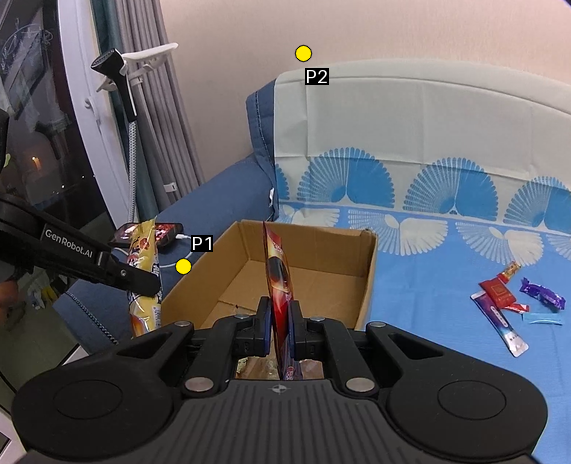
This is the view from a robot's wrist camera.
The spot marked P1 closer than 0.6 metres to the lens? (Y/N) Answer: Y
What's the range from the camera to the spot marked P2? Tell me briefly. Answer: About 0.736 metres.
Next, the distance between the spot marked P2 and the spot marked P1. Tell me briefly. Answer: I'd say 0.730 metres.
